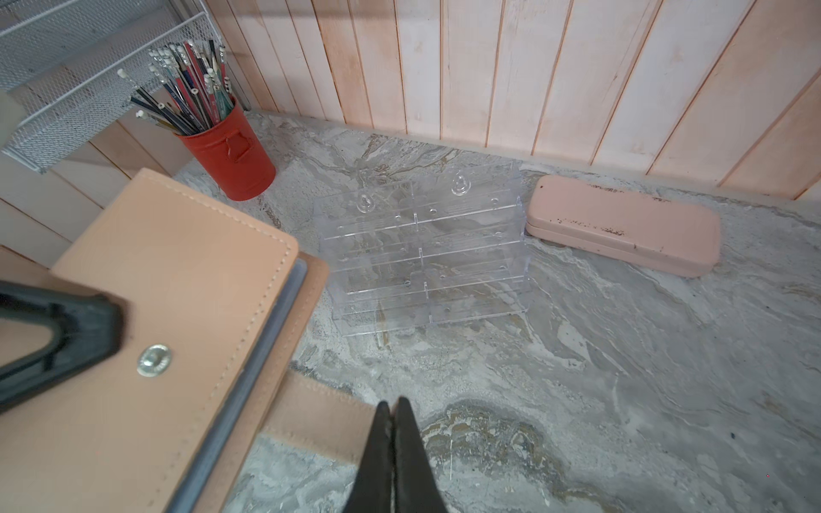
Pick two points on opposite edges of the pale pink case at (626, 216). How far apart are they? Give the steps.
Real size ≈ 7.3 cm
Edge pixels: (617, 259), (632, 191)
Size in pixels = √((632 - 617)² + (259 - 191)²) = 70 px
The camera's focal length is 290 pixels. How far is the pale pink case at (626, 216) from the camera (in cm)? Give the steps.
Distance from the camera = focal length · real size / size in pixels = 290 · 7.3 / 70 = 30.2 cm
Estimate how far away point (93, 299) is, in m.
0.087
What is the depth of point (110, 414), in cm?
8.0
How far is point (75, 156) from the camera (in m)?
0.454
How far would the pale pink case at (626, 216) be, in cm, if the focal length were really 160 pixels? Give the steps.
Distance from the camera = focal length · real size / size in pixels = 160 · 7.3 / 70 = 16.7 cm
